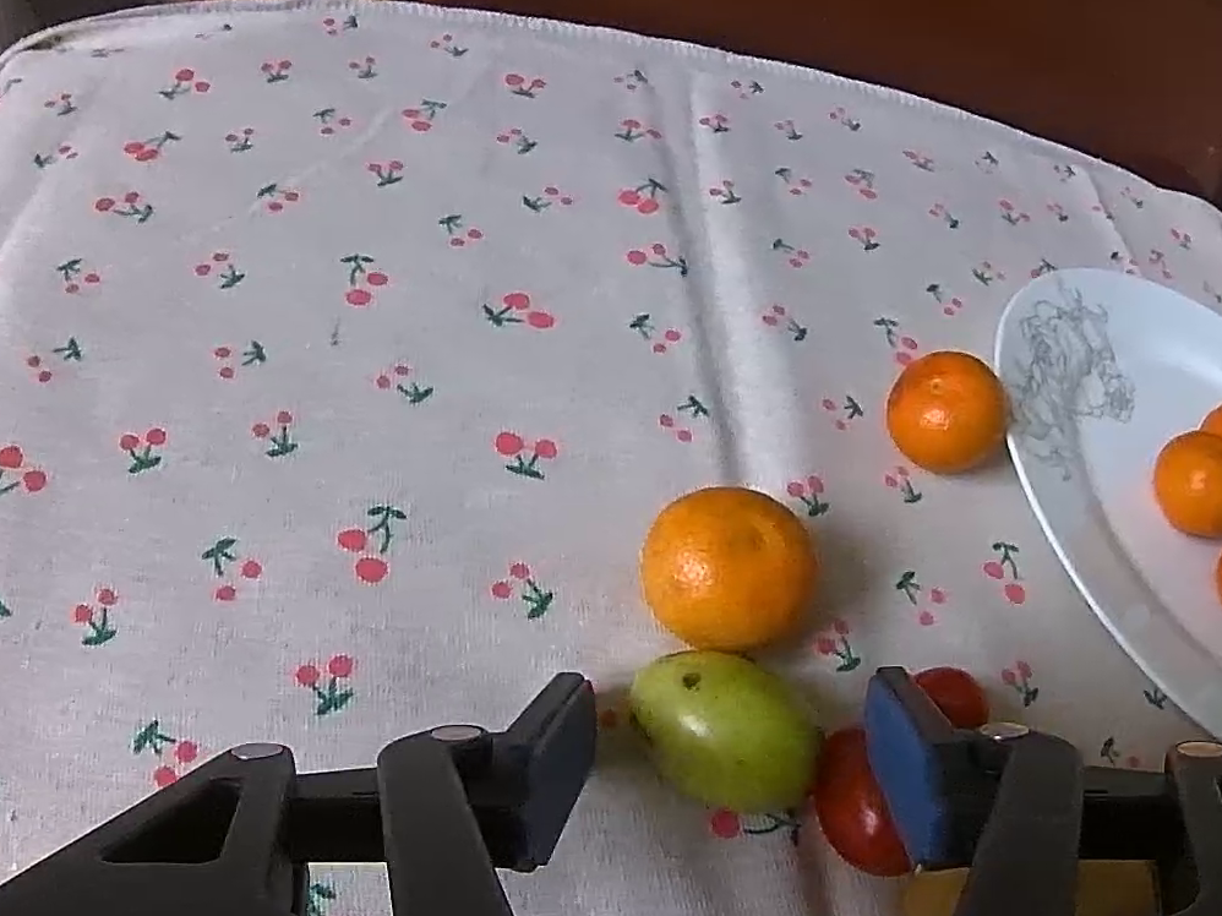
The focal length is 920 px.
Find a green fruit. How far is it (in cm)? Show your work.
Pixel: (725, 730)
Endpoints: (629, 710), (818, 753)
Apparent size = sqrt((818 - 629)^2 + (753 - 710)^2) = 194 px
Real size ≈ 3.4 cm
Distance = focal length * real size / apparent size = 920 * 3.4 / 194 = 16.1 cm
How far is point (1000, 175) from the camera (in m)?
0.355
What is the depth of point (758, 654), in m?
0.184
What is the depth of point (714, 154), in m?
0.288
